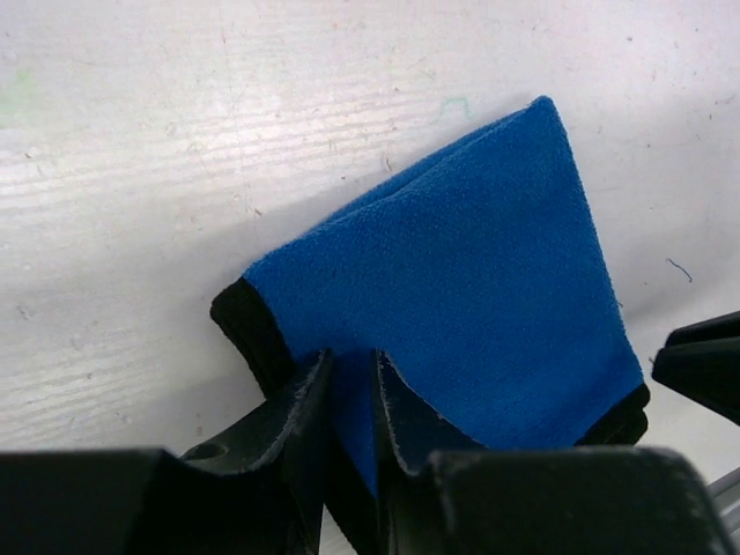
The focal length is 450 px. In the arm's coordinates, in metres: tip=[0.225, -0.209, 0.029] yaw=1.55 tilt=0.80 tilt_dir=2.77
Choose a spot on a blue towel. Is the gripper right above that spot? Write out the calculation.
Blue towel: pixel (464, 268)
Where the gripper would land: (350, 353)
Gap right in the picture ≈ 0.043 m
Gap up in the picture ≈ 0.027 m
Picture right, in the arm's axes = (cos(yaw), sin(yaw)) = (cos(1.55), sin(1.55)) = (0.021, 1.000)
Picture up, in the arm's axes = (-sin(yaw), cos(yaw)) = (-1.000, 0.021)
Move = gap right × picture right + gap up × picture up = 0.043 × (0.021, 1.000) + 0.027 × (-1.000, 0.021) = (-0.026, 0.044) m
Target = tip + move = (0.225, -0.209) + (-0.026, 0.044) = (0.199, -0.165) m
Distance to move = √((-0.026)² + 0.044²) = 0.051 m
Lined up (within 0.02 m)? 0.051 ≥ 0.02, so no
